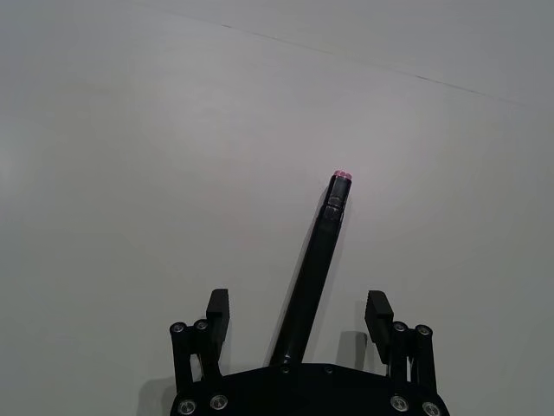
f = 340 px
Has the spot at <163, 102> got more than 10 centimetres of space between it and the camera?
Yes
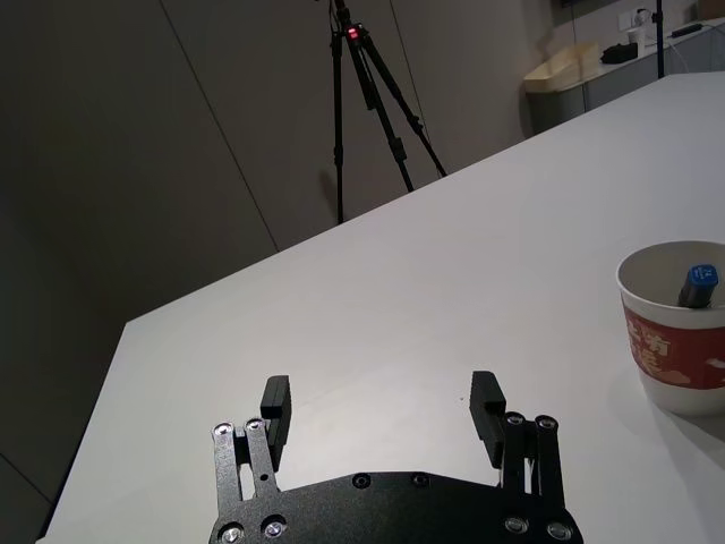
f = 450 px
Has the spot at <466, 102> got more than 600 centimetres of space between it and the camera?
No
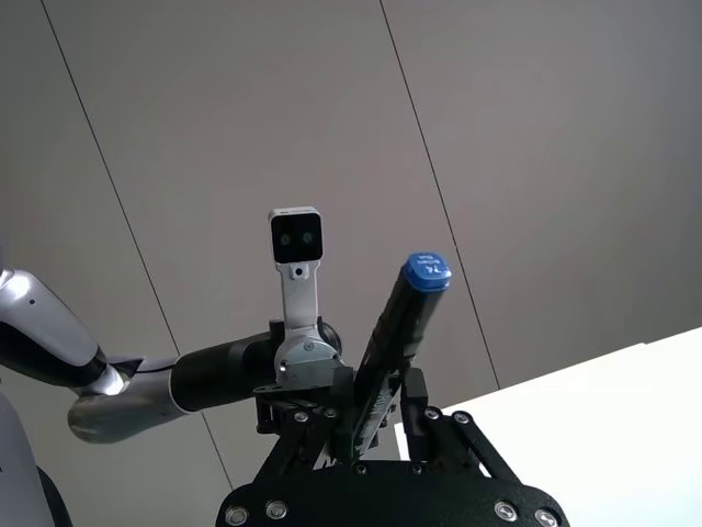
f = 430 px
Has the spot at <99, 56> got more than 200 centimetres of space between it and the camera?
No
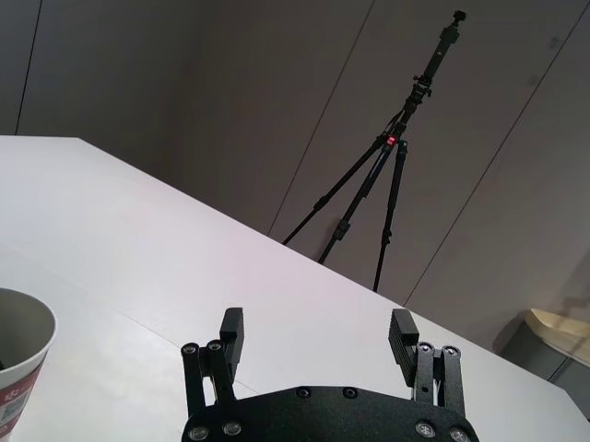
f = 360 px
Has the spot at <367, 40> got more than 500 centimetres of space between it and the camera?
No
